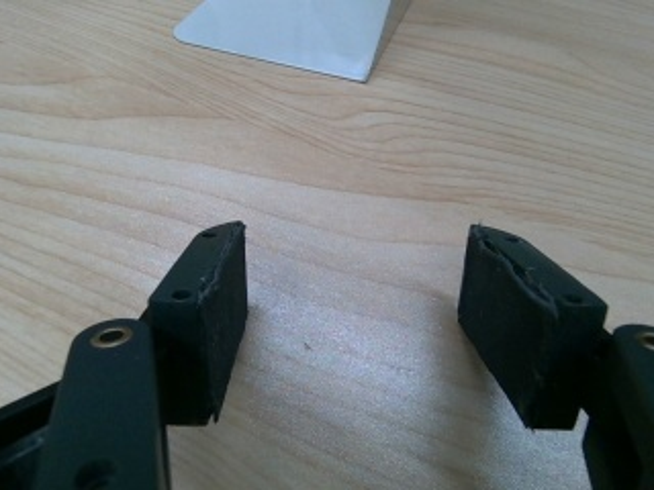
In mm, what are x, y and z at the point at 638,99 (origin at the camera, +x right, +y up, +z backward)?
(111, 52, -160)

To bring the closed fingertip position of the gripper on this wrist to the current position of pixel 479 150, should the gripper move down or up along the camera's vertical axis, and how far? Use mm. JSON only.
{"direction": "up", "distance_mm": 37}

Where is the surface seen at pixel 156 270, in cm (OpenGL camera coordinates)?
(-4.4, -0.7, -11.3)

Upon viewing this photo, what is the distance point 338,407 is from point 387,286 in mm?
32

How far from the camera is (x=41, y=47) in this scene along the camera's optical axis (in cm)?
17.1

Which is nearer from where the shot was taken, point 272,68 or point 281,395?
point 281,395

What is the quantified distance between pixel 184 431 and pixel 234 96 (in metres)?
0.11

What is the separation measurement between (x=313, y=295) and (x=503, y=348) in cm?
4.7

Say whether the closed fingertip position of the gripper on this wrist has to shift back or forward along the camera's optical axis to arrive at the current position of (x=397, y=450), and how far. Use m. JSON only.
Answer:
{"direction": "back", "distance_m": 0.022}

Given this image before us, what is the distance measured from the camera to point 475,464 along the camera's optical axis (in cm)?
8.9

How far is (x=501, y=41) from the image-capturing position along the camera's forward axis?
0.18 meters

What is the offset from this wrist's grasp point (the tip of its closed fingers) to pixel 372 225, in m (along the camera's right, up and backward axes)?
(0.006, 0.012, -0.011)

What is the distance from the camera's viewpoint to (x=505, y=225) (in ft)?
0.41

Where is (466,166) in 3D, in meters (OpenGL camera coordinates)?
(0.043, 0.024, -0.138)

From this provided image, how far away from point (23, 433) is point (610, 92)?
19.5 cm

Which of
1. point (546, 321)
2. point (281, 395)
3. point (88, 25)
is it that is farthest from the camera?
point (88, 25)

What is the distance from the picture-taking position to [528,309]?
0.07 metres

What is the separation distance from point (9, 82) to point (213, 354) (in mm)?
152

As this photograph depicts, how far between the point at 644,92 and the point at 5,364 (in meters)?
0.21

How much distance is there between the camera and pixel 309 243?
0.391ft

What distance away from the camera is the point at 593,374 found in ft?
0.22

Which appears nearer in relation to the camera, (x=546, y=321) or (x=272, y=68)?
(x=546, y=321)

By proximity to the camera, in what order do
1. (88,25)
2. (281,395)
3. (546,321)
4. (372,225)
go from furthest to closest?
(88,25) → (372,225) → (281,395) → (546,321)

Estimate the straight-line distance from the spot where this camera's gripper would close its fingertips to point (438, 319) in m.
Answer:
0.02

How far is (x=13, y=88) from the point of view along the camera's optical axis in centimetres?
15.6

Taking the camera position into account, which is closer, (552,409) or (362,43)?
(552,409)

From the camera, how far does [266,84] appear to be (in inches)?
6.31
